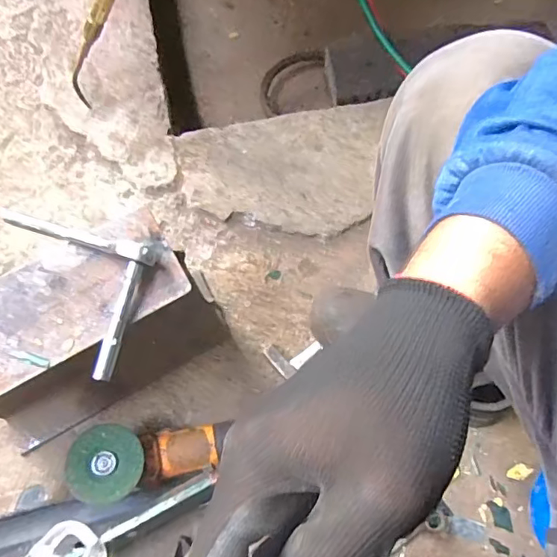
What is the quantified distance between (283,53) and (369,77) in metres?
0.33

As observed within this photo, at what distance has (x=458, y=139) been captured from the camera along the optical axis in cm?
33.0

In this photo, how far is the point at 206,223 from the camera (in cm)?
86.1

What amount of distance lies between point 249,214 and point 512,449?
1.760 ft

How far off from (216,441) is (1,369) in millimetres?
285

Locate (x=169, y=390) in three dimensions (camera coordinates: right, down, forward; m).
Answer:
(-0.167, 0.173, 0.773)

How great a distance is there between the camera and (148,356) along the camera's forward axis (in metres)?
0.78

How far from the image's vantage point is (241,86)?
109.7 cm

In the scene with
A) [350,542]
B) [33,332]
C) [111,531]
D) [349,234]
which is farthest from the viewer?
[349,234]

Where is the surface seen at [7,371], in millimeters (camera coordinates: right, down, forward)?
(-284, 98, 530)

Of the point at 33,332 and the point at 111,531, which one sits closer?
the point at 33,332

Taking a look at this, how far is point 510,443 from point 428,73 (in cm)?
57.1

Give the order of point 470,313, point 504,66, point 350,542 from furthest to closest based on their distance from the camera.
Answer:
point 504,66, point 470,313, point 350,542

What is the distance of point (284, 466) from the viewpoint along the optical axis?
0.618 feet

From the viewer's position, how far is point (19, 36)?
995mm

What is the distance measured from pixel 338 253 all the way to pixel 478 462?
1.234 feet

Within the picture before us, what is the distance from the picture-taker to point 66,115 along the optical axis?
3.044 feet

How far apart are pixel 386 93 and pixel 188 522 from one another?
0.81m

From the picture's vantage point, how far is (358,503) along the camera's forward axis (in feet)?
0.58

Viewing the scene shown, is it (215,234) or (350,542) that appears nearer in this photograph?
(350,542)

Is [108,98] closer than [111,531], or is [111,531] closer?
[111,531]

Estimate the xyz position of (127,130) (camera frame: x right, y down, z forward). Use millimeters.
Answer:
(-265, -258, 908)

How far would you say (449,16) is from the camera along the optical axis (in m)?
1.21
